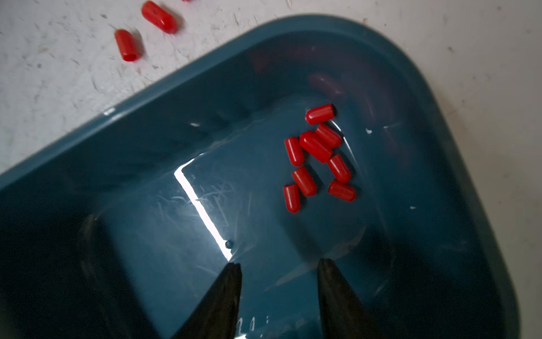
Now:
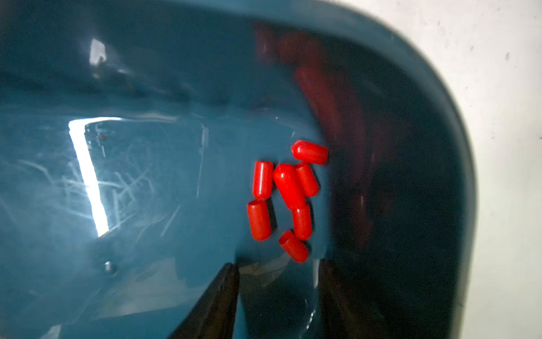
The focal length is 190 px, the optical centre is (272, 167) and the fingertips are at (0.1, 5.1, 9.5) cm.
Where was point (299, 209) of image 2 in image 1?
[331, 159]
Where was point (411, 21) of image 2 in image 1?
out of view
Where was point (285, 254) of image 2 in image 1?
[337, 199]
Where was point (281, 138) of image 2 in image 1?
[297, 115]
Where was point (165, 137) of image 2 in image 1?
[227, 153]
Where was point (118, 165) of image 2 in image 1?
[211, 181]
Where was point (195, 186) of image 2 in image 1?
[255, 175]
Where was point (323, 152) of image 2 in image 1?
[329, 109]
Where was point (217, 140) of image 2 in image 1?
[256, 140]
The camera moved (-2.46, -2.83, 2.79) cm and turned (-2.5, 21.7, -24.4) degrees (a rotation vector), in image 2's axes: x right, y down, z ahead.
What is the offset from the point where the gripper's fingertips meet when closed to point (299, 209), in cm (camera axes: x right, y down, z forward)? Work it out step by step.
Match in image 1: (331, 159)
Lens distortion: small
Without the rotation = (331, 159) rotated by (2.5, -21.7, 24.4) degrees = (259, 161)
Disparity in y = 161 − 209 = -48 px
Pixels from centre = 161 − 167 = -6 px
Depth = (focal length × move down − pixels from centre × move ahead) / disparity = (190 × (-2.83) − (-6) × 2.79) / (-48) = (-537.7 − (-16.74)) / (-48) = -520.96 / (-48) = 10.9 cm
Right of the camera = (x − centre x) × depth / focal length = (299 − 272) × 10.9 / 190 = 1.5 cm
Down from the camera = (y − centre y) × depth / focal length = (209 − 167) × 10.9 / 190 = 2.4 cm
From the fingertips = (right, down, depth) − fingertips = (1.5, 2.4, 10.9) − (0.1, 5.1, 9.5) = (1.4, -2.7, 1.4) cm
Between the fingers? no
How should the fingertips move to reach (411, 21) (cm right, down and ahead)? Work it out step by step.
Match in image 1: out of view, so can't triangulate
Depth ≈ 11.6 cm
Right of the camera ≈ 8.5 cm
Down from the camera ≈ -8.3 cm
From the fingertips = (right, down, depth) − fingertips = (8.5, -8.3, 11.6) − (0.1, 5.1, 9.5) = (8.4, -13.4, 2.1) cm
Between the fingers? no
